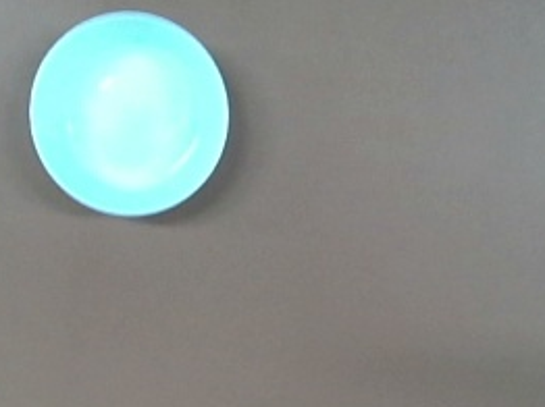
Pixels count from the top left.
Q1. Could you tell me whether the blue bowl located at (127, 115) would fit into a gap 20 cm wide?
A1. yes

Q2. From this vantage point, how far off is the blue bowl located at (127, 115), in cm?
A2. ~50.9 cm

